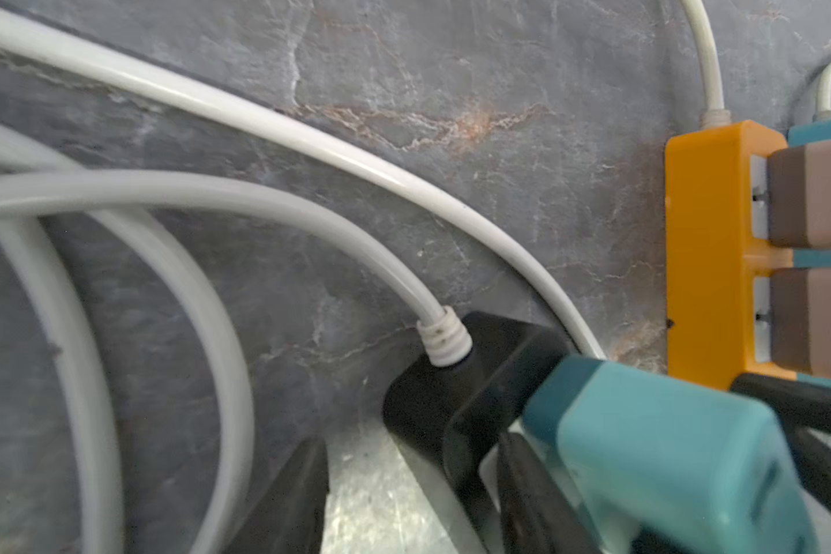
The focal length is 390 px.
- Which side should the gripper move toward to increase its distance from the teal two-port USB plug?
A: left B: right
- A
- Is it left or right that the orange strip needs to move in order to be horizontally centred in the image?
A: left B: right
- A
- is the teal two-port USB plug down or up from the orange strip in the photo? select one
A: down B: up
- A
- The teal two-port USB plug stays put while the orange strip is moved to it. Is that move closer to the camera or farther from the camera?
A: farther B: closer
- B
